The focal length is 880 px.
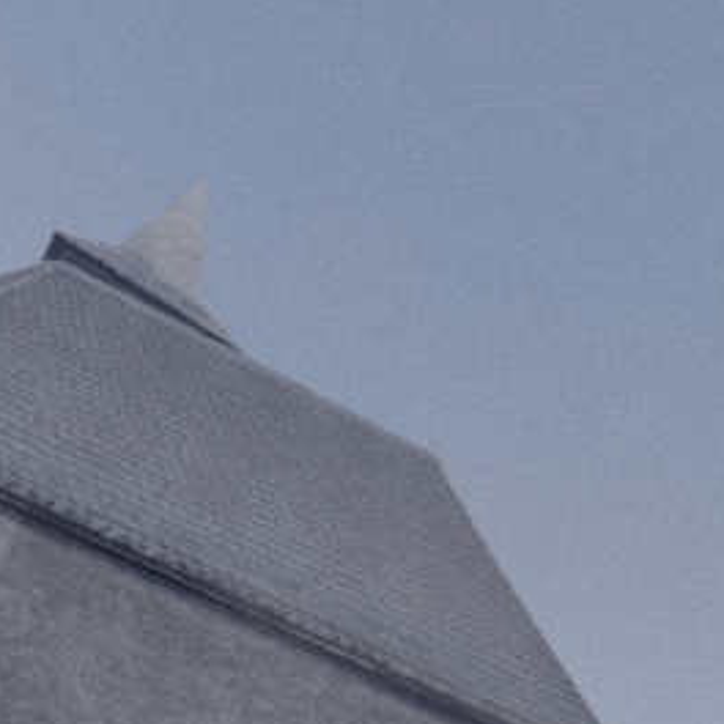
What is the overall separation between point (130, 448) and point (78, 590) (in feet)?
7.58

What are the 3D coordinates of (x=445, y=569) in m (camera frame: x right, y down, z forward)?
(1.13, 2.84, 11.67)

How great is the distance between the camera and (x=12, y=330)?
449 inches

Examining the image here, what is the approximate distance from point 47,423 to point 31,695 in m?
3.25

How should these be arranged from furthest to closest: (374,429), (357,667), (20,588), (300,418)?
(374,429), (300,418), (357,667), (20,588)

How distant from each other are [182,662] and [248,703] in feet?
2.59

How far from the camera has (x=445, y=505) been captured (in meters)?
13.2

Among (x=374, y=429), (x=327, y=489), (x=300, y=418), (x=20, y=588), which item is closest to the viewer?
(x=20, y=588)

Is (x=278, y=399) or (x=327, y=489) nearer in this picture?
(x=327, y=489)

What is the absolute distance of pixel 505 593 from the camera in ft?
39.0

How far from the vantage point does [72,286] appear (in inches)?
517

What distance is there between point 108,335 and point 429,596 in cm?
575

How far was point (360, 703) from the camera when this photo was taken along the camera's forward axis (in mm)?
8914

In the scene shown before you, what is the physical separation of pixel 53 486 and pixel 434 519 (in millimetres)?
5753

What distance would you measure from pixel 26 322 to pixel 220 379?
2.78m

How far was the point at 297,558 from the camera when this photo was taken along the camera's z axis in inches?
399

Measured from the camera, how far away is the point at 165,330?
44.1 feet

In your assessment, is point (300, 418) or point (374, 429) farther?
point (374, 429)

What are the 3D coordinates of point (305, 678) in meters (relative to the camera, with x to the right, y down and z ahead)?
(-0.59, 3.33, 8.84)

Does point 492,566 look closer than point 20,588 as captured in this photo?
No

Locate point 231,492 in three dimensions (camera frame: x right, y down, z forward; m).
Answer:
(-1.61, 1.63, 10.69)

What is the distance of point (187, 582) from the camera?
343 inches

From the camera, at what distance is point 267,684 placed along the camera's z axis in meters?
8.67
